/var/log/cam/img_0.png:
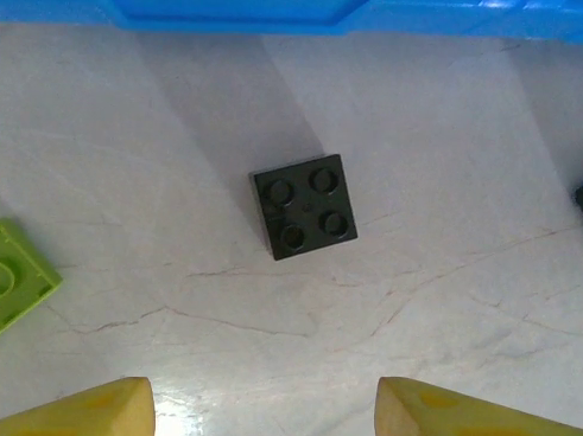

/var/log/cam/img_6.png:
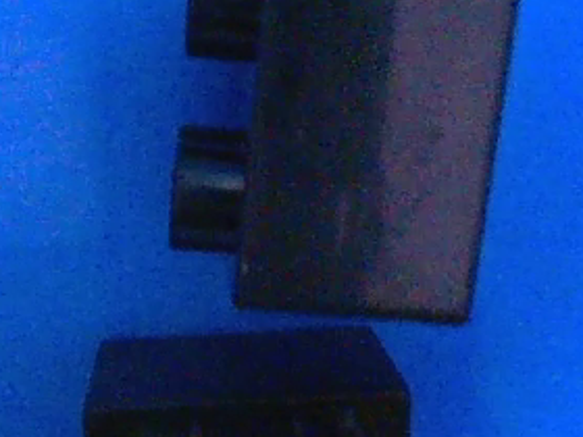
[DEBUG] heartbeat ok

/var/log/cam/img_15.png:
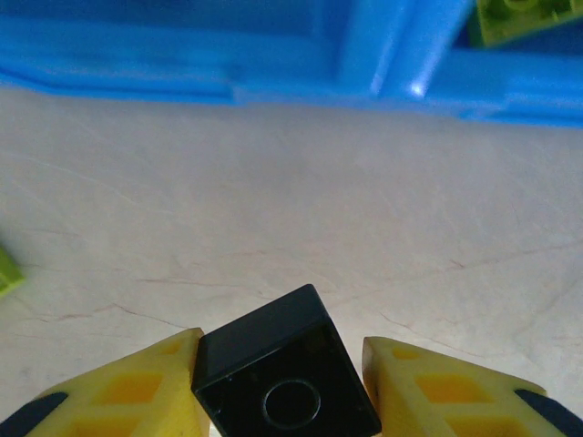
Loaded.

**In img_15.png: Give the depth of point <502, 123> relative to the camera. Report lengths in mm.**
162

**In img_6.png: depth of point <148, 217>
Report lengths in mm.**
93

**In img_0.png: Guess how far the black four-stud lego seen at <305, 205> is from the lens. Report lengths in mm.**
167

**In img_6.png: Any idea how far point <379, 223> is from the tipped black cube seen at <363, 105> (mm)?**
10

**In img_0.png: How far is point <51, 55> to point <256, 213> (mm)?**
94

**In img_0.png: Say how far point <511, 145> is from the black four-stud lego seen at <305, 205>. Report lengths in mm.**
95

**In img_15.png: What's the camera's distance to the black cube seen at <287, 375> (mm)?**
73

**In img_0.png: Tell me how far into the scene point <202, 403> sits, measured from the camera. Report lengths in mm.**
188

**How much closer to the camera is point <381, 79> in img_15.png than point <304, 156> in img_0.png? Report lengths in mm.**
84

